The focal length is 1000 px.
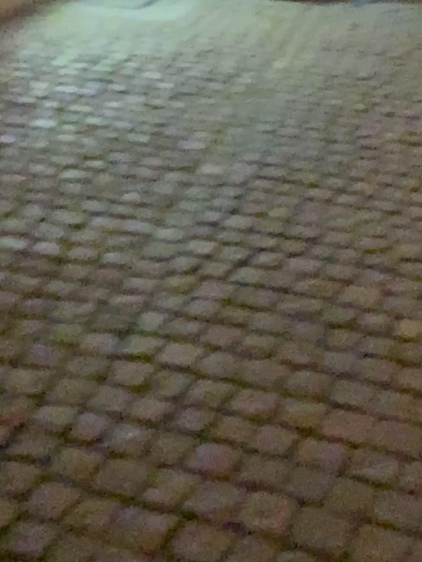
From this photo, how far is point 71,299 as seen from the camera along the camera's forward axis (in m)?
2.61

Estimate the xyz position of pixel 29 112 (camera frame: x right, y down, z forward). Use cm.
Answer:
(-70, -65, 389)

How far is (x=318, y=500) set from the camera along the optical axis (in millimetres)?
1884

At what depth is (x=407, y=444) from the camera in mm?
2037

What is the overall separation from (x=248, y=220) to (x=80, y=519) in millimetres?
1414

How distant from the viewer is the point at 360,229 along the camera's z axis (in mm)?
3008

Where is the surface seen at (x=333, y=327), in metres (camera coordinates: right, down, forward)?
(0.30, 0.12, 2.47)

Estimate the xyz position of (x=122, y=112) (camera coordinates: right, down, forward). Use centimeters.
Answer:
(-34, -66, 395)

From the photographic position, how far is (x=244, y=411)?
84.8 inches

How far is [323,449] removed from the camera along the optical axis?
203 centimetres

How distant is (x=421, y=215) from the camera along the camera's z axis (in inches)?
122

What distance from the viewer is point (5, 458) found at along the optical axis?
202cm

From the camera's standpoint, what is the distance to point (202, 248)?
289cm
